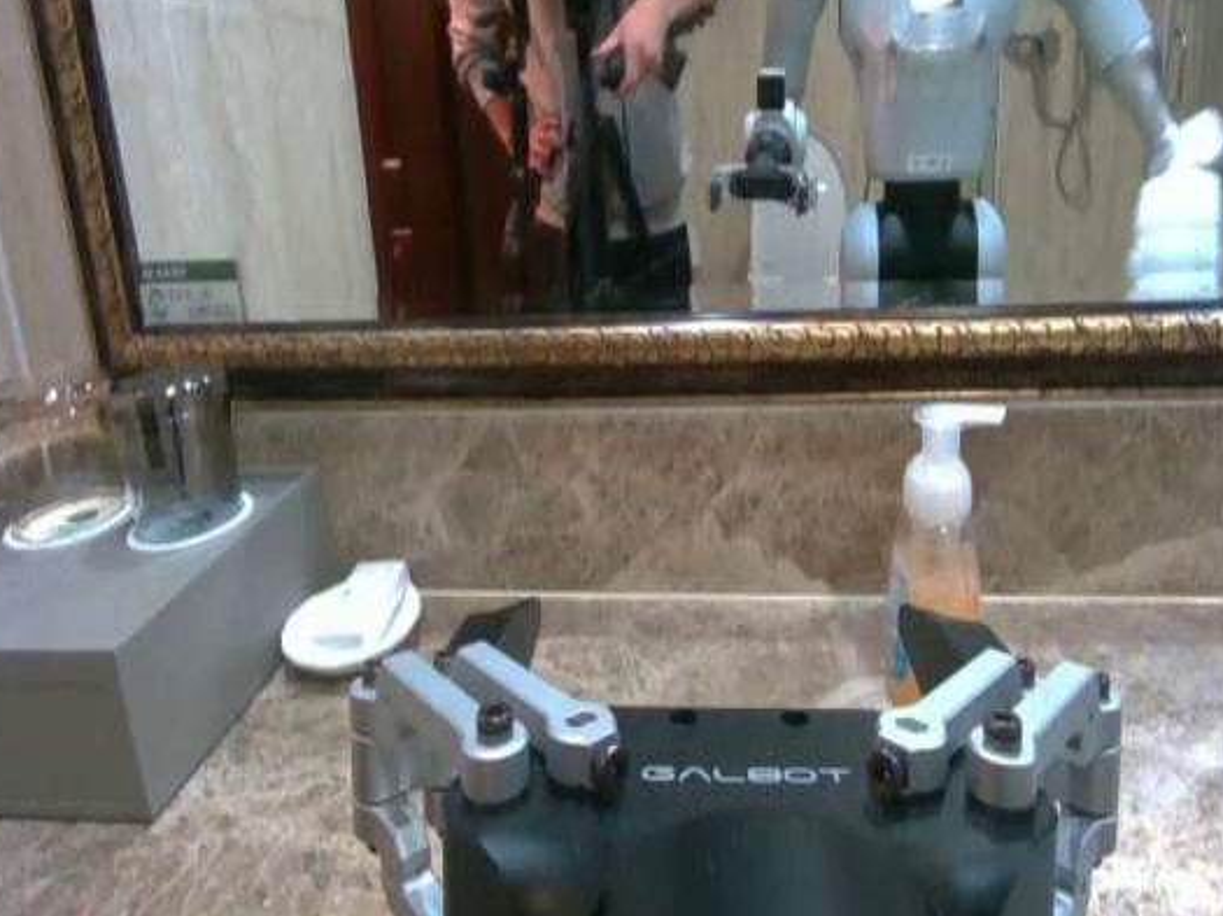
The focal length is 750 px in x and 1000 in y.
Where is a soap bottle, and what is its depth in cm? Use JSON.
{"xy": [935, 562], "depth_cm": 40.6}
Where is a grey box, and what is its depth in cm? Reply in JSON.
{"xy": [92, 667], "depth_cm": 37.8}
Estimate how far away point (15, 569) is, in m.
0.452
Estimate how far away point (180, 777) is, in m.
0.409
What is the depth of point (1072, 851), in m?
0.129
